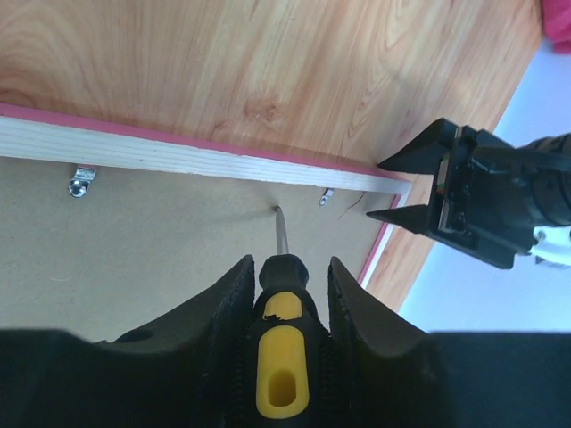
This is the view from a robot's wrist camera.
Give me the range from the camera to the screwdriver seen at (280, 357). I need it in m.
0.088 metres from the camera.
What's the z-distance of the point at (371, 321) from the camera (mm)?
Depth: 83 millimetres.
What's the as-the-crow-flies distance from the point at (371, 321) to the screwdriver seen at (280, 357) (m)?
That's roughly 0.023 metres.
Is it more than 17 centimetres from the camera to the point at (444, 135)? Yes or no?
Yes
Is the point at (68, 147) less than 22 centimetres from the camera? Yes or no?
Yes
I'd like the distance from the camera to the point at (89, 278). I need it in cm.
That's 19.9 centimetres.
